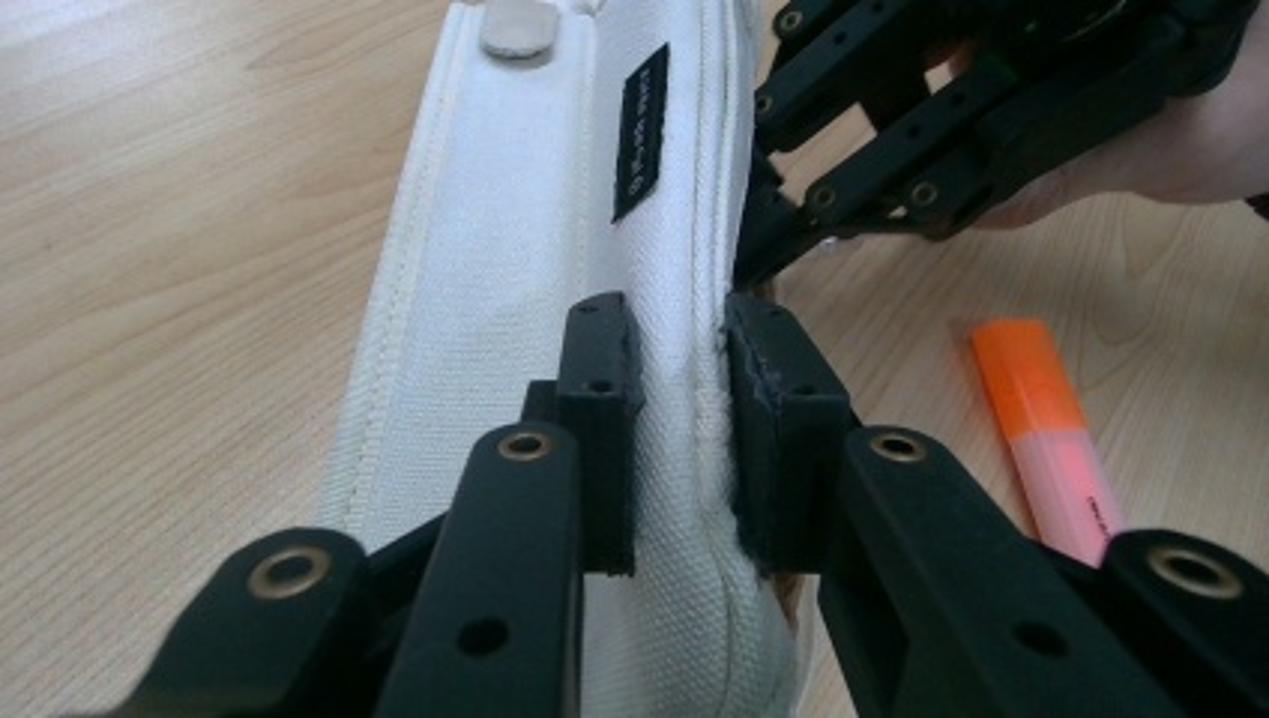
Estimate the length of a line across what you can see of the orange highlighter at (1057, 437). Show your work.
Real size ≈ 2.3 cm
Opposite edges: (1013, 454), (1086, 426)
Size in the image = √((1086 − 1013)² + (454 − 426)²) = 78 px
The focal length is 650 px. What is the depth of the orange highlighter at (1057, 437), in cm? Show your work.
Depth = focal length × real size / size in the image = 650 × 2.3 / 78 = 19.2 cm
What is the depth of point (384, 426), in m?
0.167
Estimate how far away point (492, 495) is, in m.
0.068
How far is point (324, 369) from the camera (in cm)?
17.7
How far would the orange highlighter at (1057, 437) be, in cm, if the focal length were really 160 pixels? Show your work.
Depth = focal length × real size / size in the image = 160 × 2.3 / 78 = 4.7 cm
